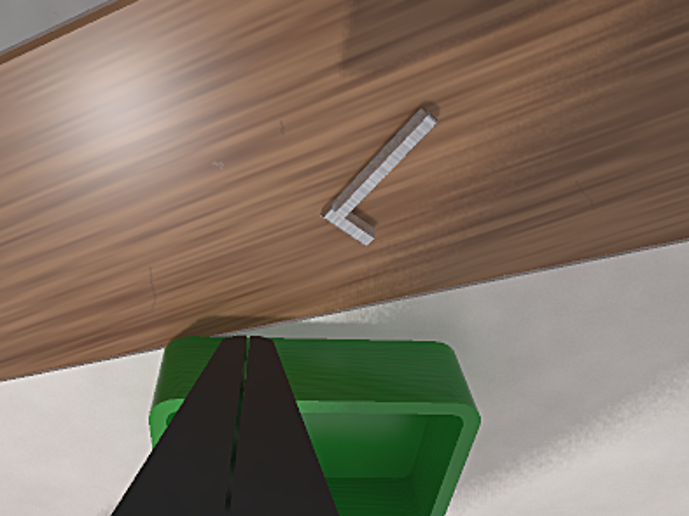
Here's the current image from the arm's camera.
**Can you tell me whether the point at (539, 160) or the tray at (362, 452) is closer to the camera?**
The point at (539, 160), it seems.

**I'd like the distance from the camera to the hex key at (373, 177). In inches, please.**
6.3 inches.

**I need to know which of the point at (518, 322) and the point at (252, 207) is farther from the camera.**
My answer is the point at (518, 322).

